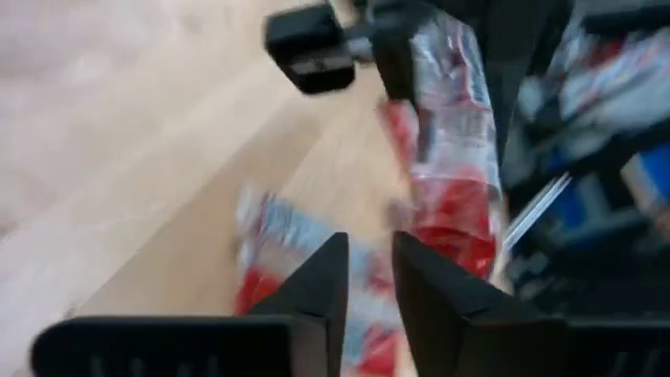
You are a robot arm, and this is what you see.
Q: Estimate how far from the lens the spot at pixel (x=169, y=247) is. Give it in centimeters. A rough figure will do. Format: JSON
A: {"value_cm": 20}
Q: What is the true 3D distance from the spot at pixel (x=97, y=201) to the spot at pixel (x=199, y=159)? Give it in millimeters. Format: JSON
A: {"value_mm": 71}
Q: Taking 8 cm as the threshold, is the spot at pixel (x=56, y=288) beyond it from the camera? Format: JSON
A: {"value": true}
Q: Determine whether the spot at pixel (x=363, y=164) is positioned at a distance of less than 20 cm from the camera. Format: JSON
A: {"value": false}
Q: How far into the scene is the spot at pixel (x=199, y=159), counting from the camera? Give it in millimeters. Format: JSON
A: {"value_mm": 243}
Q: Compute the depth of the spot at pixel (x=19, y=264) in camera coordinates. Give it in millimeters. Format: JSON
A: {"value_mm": 155}
